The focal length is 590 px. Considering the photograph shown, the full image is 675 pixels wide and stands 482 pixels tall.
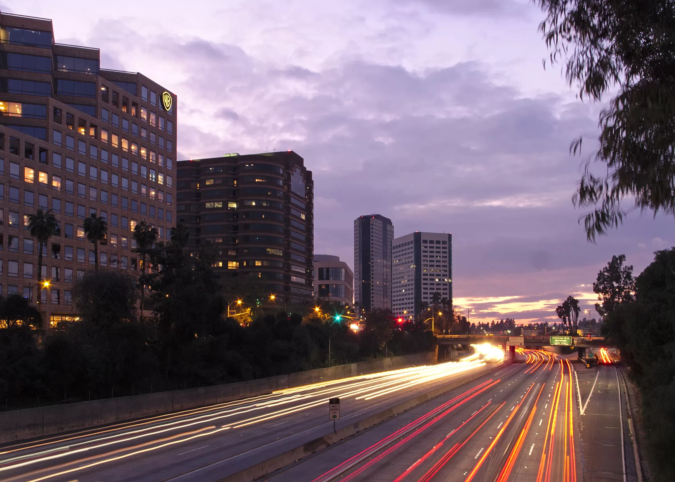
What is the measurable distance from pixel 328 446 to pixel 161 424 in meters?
14.3

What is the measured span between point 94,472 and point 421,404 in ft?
99.3

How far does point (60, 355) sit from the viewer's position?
41.5 metres

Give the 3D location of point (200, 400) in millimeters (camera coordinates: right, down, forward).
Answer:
(-11638, 13496, 49812)

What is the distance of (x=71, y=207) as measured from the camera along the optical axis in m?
78.1

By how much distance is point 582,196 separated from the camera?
1391cm

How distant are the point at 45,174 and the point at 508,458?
2630 inches

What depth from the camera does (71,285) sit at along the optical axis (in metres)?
77.4

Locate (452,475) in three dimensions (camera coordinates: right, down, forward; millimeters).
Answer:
(4582, 9349, 23453)

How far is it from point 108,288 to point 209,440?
2361 cm

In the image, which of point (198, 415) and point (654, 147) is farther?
point (198, 415)

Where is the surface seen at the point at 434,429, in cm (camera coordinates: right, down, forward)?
(589, 1147, 3572)

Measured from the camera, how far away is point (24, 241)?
229 feet

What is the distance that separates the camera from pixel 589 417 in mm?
43031

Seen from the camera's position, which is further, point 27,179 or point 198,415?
point 27,179

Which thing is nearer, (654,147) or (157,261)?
(654,147)

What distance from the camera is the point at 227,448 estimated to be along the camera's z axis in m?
29.1

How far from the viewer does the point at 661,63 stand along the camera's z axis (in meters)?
13.2

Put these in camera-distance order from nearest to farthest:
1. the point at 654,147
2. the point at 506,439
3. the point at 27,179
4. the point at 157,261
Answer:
the point at 654,147
the point at 506,439
the point at 157,261
the point at 27,179

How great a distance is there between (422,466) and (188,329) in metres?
35.2

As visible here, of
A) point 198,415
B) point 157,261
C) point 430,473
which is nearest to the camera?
point 430,473

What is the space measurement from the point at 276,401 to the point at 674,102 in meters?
45.8

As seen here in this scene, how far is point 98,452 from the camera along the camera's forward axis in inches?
1126
